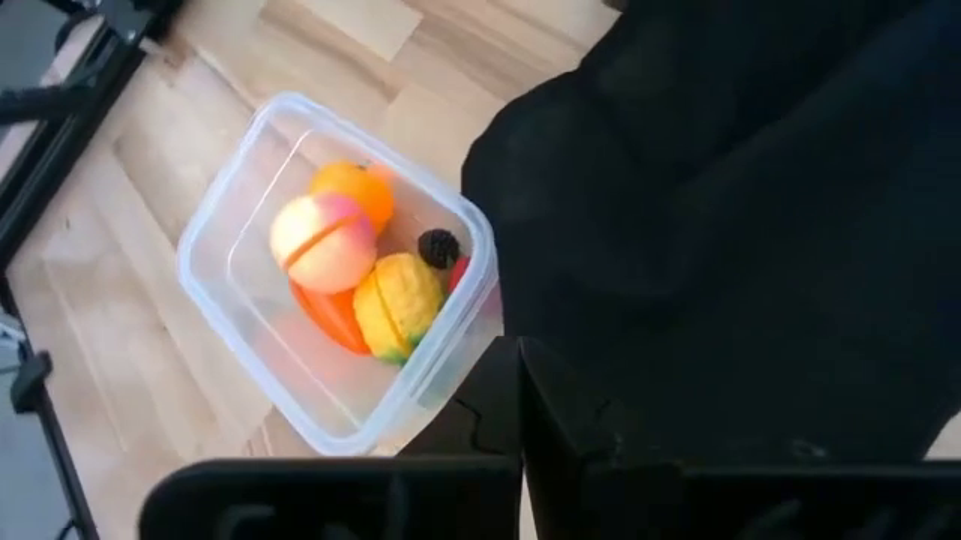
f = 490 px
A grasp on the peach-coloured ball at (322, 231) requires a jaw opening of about 5 centimetres.
